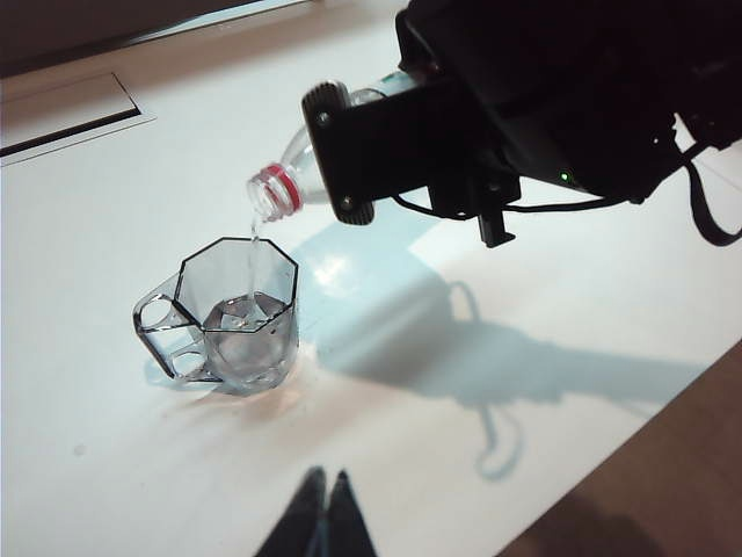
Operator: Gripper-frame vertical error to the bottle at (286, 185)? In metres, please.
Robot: Move 0.022 metres down.
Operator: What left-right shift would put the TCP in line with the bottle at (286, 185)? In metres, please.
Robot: Maybe 0.048 metres left.
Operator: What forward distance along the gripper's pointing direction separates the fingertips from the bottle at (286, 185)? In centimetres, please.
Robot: Estimated 23.3 centimetres.
